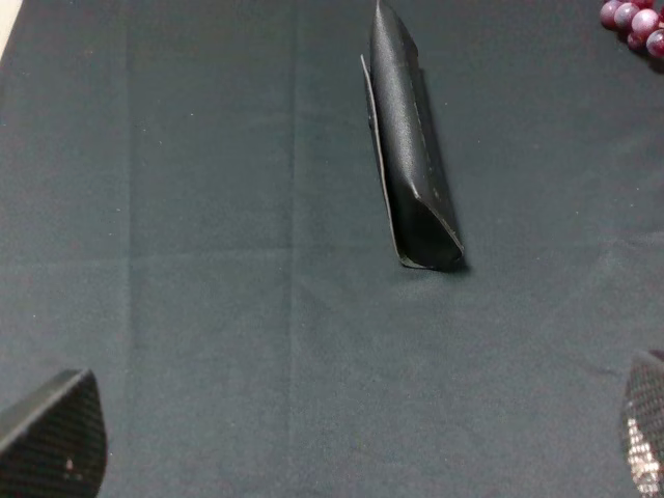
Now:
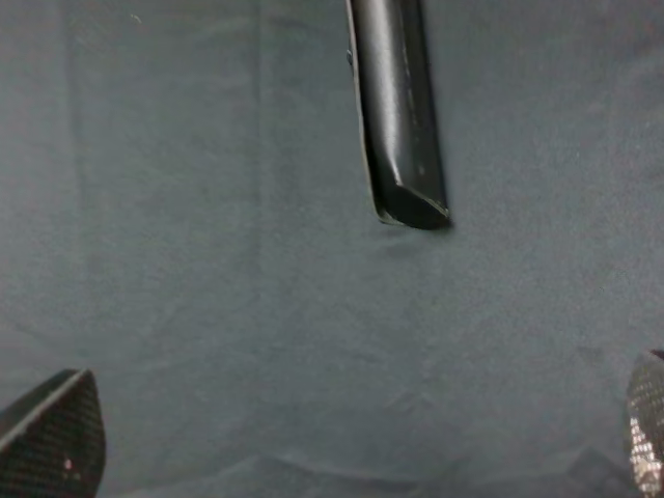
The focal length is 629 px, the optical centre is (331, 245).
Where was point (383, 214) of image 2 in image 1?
[403, 256]
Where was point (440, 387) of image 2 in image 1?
[466, 414]
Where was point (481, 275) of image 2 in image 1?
[499, 311]
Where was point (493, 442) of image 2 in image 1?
[524, 469]
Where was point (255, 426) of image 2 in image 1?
[281, 450]
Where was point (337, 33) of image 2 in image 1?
[360, 125]
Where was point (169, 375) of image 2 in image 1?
[199, 398]
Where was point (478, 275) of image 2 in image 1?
[496, 311]
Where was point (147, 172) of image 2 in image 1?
[194, 225]
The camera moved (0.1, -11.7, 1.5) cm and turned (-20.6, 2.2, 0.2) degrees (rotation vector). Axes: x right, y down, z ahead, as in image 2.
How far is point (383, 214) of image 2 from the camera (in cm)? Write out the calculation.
Match in image 1: (403, 256)
Lens distortion: small
With the camera's turn undone = (403, 256) rotated by (20.6, -2.2, -0.2) degrees = (382, 21)
Disparity in y = 21 − 214 = -193 px
Pixels from centre = 21 − 245 = -224 px
Depth = (focal length × move down − pixels from centre × move ahead) ÷ disparity = (629 × (-11.7) − (-224) × 1.5) ÷ (-193) = (-7359.3 − (-336)) ÷ (-193) = -7023.3 ÷ (-193) = 36.4 cm
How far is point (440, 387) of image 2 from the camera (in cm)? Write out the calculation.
Match in image 1: (466, 414)
Lens distortion: small
With the camera's turn undone = (466, 414) rotated by (20.6, -2.2, -0.2) degrees = (437, 183)
Disparity in y = 183 − 387 = -204 px
Pixels from centre = 183 − 245 = -62 px
Depth = (focal length × move down − pixels from centre × move ahead) ÷ disparity = (629 × (-11.7) − (-62) × 1.5) ÷ (-204) = (-7359.3 − (-93)) ÷ (-204) = -7266.3 ÷ (-204) = 35.6 cm
